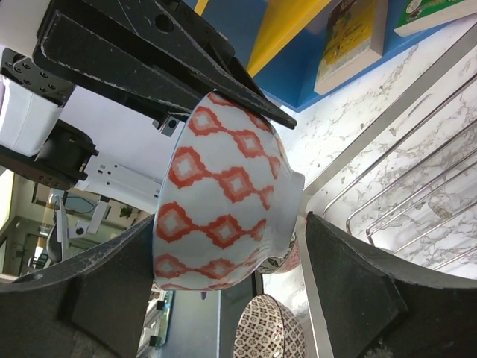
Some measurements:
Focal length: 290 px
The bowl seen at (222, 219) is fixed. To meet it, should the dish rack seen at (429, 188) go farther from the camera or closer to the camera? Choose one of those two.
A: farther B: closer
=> B: closer
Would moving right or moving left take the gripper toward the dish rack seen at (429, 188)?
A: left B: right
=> B: right
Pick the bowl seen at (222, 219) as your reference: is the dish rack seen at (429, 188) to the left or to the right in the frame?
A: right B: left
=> A: right
